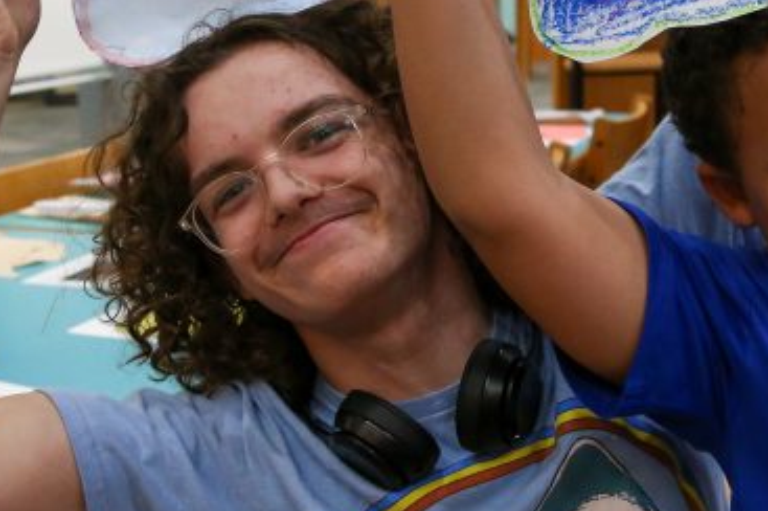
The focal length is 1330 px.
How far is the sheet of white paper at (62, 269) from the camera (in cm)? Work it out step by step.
Edge pixels: (21, 280), (93, 262)
True span ≈ 14.7 cm
Span in the image = √((93 - 21)² + (280 - 262)²) = 74 px
Distance = focal length × true span / span in the image = 1330 × 14.7 / 74 = 264.2 cm
